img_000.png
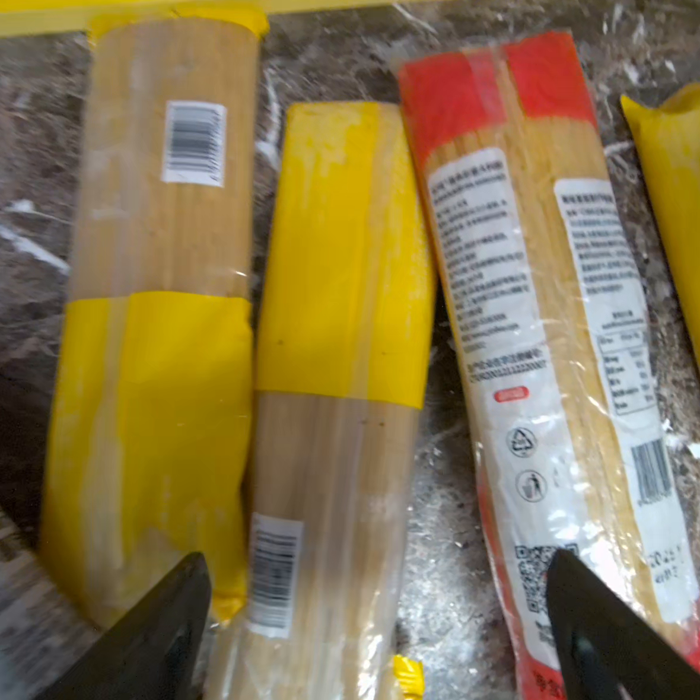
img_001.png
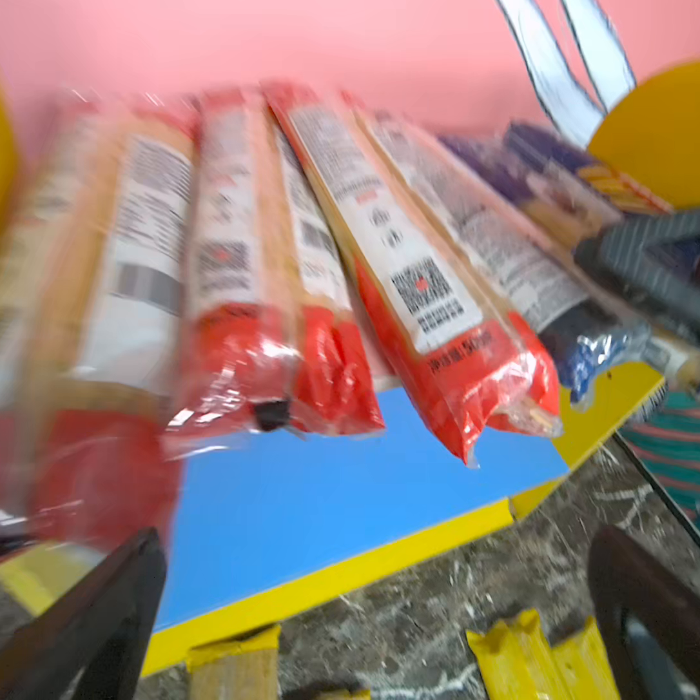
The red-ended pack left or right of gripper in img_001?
right
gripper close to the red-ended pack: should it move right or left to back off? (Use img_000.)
left
